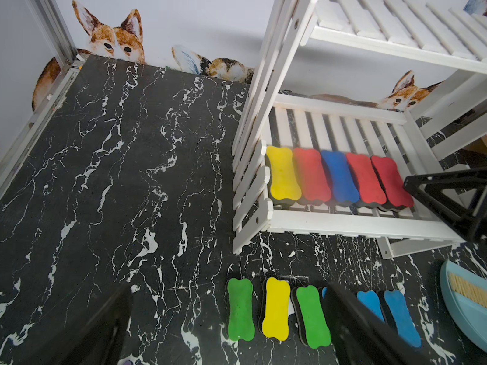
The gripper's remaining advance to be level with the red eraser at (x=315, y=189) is 0.147 m.
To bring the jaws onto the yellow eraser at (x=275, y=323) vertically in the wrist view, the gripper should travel 0.214 m down.
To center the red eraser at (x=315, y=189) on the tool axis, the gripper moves 0.102 m right and 0.032 m down.
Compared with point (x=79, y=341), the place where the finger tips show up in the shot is higher.
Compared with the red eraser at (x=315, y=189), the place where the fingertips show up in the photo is lower.
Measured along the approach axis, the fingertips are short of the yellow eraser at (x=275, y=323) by 0.108 m.
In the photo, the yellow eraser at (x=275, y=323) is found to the right of the gripper.
